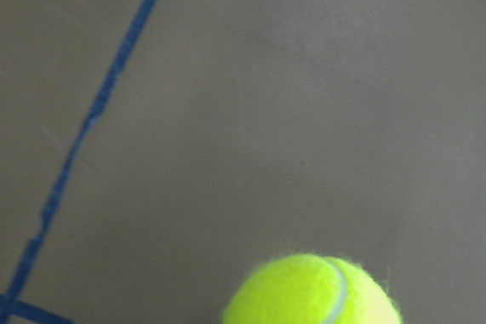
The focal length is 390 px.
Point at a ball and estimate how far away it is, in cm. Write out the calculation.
Pixel: (300, 294)
Edges: (234, 295), (386, 295)
Span in pixels = 386 - 234 = 152 px
Actual span ≈ 6.3 cm
Distance from the camera = focal length × actual span / span in pixels = 390 × 6.3 / 152 = 16.2 cm
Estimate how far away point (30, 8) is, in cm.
31.5
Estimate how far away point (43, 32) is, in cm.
31.2
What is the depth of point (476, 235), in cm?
30.7
